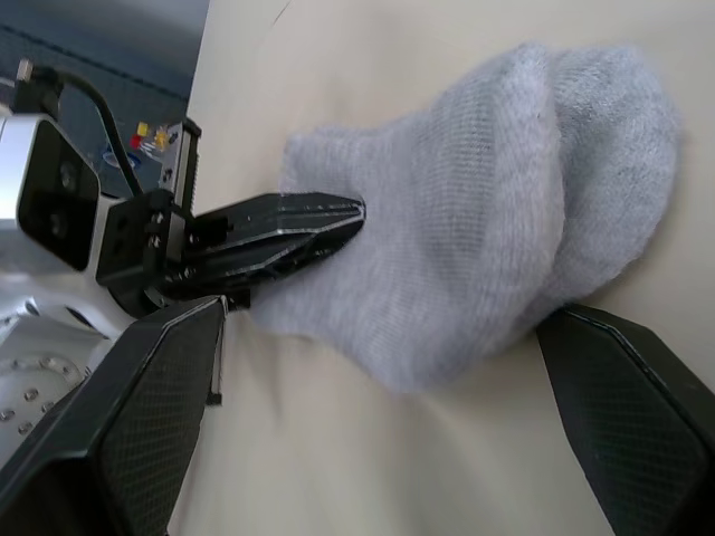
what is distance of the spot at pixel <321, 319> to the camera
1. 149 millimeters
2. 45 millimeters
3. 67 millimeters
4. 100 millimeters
1

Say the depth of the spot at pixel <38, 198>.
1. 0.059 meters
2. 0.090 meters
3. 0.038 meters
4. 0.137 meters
4

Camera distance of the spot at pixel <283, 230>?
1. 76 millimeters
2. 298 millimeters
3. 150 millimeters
3

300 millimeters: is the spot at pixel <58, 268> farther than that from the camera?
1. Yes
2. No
2

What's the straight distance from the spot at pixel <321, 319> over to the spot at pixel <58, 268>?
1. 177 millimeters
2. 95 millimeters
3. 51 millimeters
2

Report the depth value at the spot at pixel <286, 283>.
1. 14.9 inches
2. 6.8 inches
2

